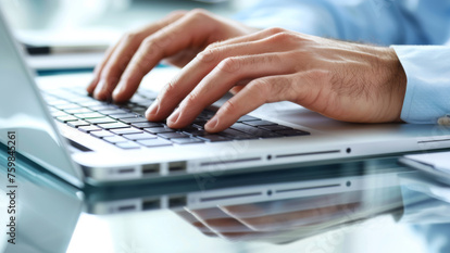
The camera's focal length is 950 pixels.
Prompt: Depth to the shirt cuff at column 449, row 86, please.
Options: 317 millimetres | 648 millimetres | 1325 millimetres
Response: 648 millimetres

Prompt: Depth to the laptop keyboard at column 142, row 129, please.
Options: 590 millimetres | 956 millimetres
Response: 590 millimetres

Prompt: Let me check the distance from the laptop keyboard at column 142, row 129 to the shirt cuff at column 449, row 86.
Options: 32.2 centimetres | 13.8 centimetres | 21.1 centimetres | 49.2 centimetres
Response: 21.1 centimetres

